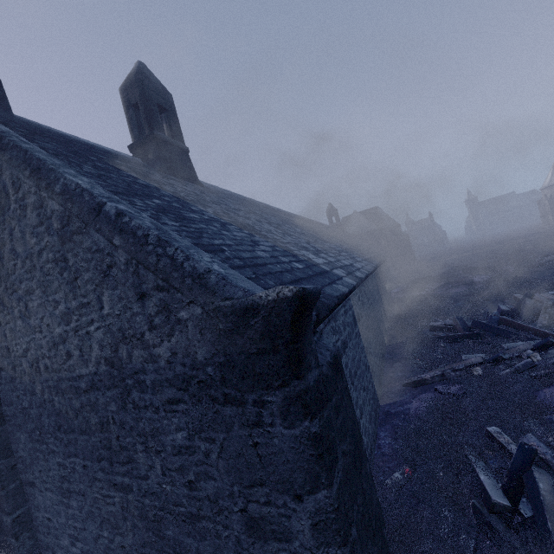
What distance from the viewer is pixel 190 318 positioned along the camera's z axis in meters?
2.44

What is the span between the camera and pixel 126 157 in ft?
31.1

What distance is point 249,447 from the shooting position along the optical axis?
231 centimetres

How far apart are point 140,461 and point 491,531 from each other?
372 cm

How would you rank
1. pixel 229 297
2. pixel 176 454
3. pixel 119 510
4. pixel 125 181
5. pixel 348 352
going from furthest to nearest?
pixel 125 181 → pixel 348 352 → pixel 119 510 → pixel 176 454 → pixel 229 297

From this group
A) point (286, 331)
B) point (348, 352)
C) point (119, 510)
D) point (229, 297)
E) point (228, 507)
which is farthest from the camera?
point (348, 352)

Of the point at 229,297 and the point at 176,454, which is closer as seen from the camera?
the point at 229,297

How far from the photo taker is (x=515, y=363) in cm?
575

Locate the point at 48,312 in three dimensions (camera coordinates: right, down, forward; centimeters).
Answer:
(-291, 45, 353)

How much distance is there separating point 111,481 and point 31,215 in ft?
11.1

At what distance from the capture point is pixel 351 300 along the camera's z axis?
636 centimetres

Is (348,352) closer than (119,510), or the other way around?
(119,510)

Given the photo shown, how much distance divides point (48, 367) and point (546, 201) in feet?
256

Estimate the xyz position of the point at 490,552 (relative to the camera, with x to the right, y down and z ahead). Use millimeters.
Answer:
(2094, 2706, 2719)

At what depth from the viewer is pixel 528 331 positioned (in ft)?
24.1

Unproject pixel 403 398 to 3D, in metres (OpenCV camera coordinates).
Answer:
(2.94, 2.82, 6.43)

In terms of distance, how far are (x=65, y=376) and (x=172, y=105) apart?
1168 cm

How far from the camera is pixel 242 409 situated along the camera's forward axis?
2.29 meters

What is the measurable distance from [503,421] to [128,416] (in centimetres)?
539

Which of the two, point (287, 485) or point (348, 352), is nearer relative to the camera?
point (287, 485)

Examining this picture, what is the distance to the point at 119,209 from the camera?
9.51 feet

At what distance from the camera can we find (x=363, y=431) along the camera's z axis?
460 cm

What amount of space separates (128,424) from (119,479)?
80cm
